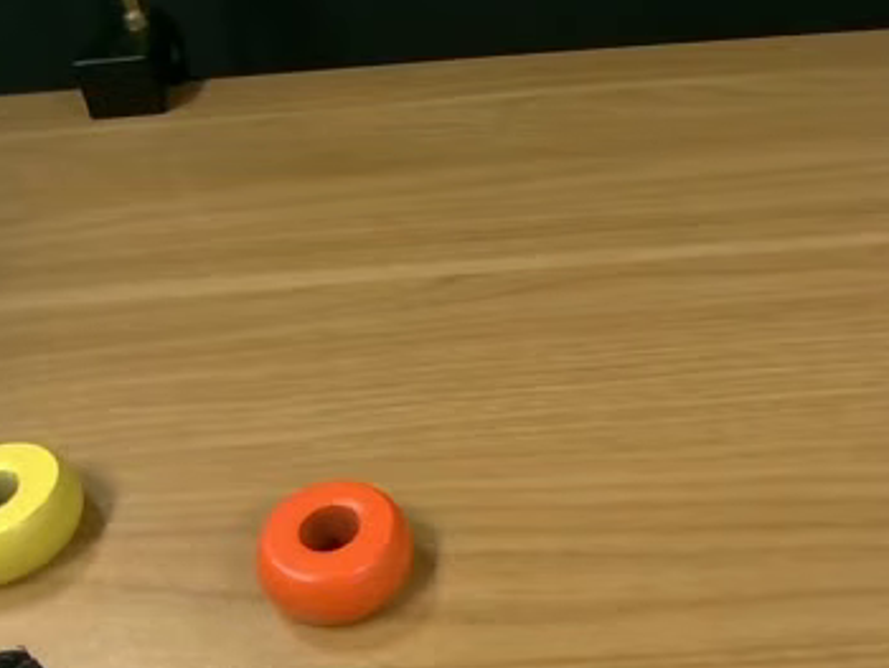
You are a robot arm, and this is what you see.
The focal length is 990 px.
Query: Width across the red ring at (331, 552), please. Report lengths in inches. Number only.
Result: 1.7
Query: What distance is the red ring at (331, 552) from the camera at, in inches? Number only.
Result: 10.7
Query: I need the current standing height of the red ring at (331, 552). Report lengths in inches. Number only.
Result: 0.8
